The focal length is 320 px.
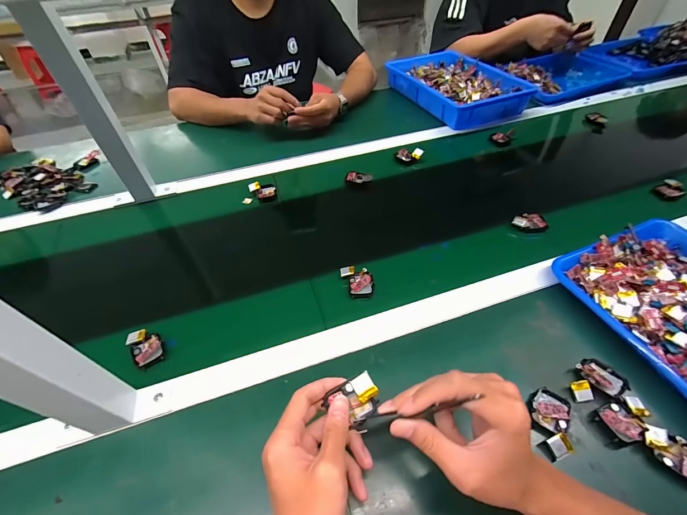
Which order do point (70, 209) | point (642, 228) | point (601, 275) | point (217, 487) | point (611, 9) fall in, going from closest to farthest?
point (217, 487), point (601, 275), point (642, 228), point (70, 209), point (611, 9)

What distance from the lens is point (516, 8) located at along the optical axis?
41.96 inches

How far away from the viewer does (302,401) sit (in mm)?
284

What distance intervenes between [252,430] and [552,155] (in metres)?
2.575

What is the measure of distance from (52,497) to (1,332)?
20.2cm

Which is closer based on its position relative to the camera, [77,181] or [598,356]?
[598,356]

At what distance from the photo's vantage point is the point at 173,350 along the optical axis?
419 mm

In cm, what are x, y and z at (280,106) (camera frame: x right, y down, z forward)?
(-14.4, -34.5, 72.6)

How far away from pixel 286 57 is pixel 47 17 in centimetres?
59.5

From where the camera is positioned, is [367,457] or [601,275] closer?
[367,457]

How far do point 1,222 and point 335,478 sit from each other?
0.726 metres

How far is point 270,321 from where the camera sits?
17.86 inches

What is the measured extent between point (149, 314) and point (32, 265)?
2.143 feet

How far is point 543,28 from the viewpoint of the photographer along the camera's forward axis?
2.846ft

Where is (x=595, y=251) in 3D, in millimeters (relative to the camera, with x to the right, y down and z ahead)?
(366, -8, 462)

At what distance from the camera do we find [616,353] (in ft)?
1.305

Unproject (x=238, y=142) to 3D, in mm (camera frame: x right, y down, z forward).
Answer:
(-308, -337, 931)

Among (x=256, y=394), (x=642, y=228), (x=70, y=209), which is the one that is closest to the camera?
(x=256, y=394)

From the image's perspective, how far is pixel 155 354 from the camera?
0.411 meters

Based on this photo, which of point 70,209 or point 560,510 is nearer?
point 560,510

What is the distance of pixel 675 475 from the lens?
0.313 metres

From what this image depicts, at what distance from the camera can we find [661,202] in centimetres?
59.0

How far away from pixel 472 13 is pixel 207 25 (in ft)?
2.626
